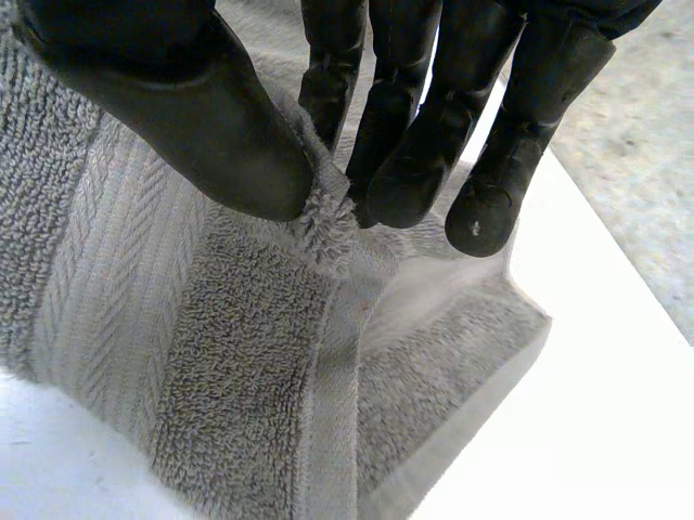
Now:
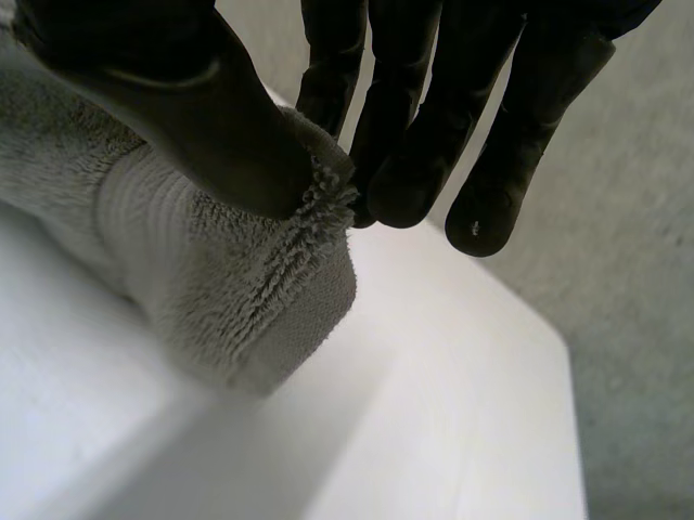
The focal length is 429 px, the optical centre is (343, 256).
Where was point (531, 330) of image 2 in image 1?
out of view
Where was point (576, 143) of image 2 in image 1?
out of view
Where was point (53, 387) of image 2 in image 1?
[133, 462]
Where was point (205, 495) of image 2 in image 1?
out of view
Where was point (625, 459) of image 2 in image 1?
out of view
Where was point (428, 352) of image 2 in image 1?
[636, 503]
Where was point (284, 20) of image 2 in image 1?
out of view
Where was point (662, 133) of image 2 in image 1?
out of view
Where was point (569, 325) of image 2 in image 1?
out of view
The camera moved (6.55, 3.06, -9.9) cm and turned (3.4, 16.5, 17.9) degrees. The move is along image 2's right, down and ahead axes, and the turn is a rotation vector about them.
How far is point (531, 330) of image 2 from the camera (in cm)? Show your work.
In image 1: out of view, so can't triangulate
Estimated depth ≈ 61.2 cm
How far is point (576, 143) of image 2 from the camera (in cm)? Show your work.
In image 1: out of view, so can't triangulate
Estimated depth ≈ 59.7 cm
